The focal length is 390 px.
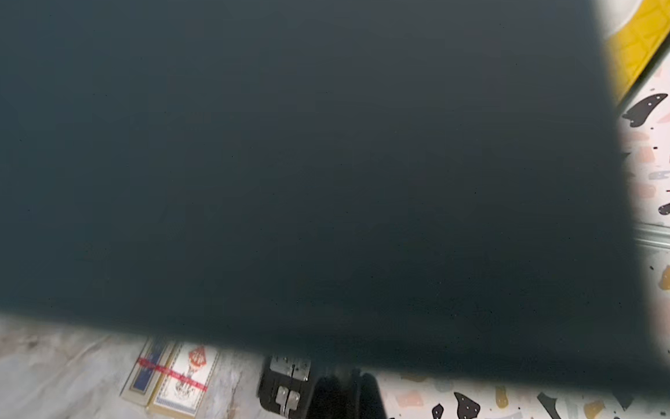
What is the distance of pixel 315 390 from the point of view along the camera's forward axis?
91 millimetres

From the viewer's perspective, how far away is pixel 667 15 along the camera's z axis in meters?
0.12

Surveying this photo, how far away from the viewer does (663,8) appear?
12.0cm

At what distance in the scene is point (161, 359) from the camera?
0.761 feet

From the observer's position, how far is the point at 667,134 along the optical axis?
0.48 meters

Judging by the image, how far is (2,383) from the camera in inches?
6.38

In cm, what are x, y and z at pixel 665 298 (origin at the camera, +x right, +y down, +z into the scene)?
(55.9, 13.8, 65.7)

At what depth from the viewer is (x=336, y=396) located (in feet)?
0.28

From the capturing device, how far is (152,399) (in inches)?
8.83

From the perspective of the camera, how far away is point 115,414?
0.23m
